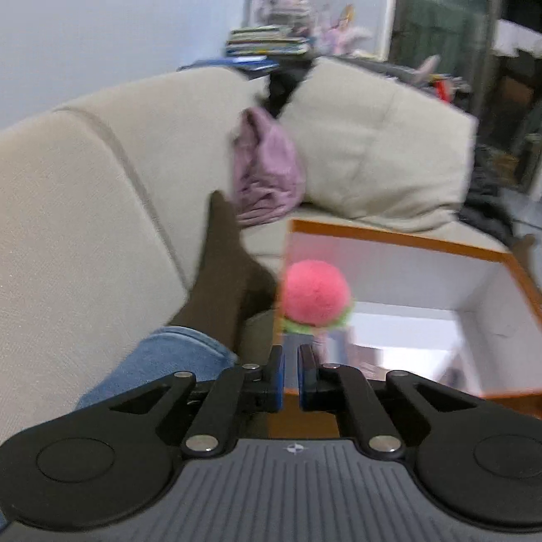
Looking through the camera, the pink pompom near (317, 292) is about 13.3 inches away.
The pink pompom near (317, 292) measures 3.0 inches across.
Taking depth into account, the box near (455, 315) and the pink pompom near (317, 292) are 9.1 inches apart.
